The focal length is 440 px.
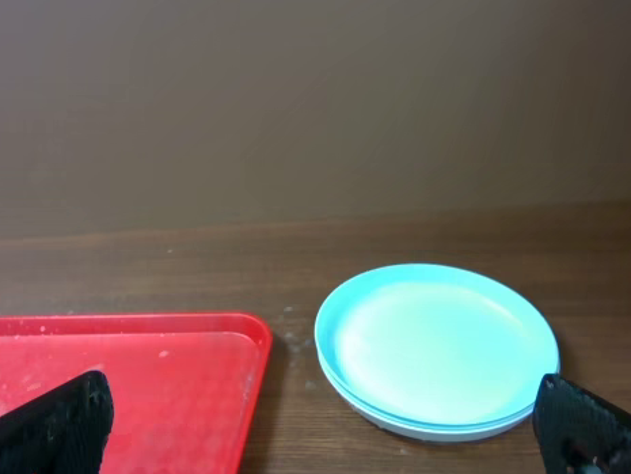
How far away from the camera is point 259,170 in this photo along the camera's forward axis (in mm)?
587

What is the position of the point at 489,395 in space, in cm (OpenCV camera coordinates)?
(12.4, 11.3, 31.1)

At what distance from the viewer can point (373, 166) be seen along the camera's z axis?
57.1cm

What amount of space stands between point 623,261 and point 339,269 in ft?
0.970

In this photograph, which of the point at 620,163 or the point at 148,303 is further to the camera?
the point at 620,163

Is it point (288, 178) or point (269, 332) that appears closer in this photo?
point (269, 332)

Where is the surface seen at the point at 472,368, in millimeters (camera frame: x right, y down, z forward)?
(120, 101, 334)

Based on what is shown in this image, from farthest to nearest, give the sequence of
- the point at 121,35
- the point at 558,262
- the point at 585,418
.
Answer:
the point at 121,35 > the point at 558,262 > the point at 585,418

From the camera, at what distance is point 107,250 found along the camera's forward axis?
60.3 centimetres

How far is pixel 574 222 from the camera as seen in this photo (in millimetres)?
532

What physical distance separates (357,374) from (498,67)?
1.268 feet

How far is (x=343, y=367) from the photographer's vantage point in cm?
34.5

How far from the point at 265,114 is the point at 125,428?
1.240 ft

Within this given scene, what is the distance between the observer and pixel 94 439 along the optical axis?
0.293ft

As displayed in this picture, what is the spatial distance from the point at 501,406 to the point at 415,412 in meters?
0.059

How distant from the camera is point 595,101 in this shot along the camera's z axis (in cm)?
50.9

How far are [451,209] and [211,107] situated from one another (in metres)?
0.341

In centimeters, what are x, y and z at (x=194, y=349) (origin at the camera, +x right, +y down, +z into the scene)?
(-10.7, 10.0, 39.4)

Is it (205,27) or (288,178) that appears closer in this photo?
(205,27)

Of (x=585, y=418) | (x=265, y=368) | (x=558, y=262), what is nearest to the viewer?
(x=585, y=418)

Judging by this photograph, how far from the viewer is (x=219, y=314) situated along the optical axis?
41.5cm

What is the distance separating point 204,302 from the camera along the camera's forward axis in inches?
18.28

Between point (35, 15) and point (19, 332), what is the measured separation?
1.196 ft
